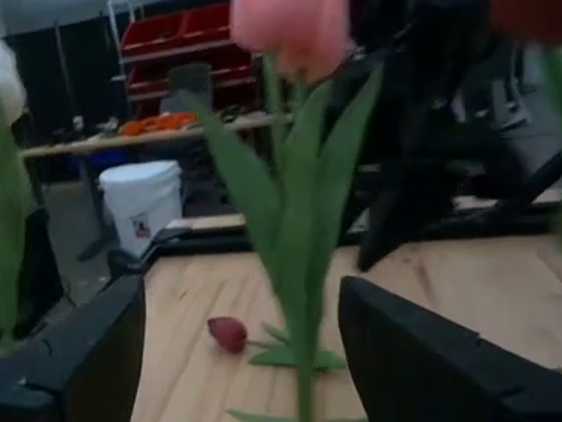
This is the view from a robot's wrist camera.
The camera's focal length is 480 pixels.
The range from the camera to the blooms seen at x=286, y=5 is 169 mm.
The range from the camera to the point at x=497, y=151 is 310 mm.
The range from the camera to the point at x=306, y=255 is 183 mm.
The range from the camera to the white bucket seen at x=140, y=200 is 2508 mm.
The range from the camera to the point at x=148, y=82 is 3709 mm.
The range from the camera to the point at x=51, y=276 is 2462 mm.
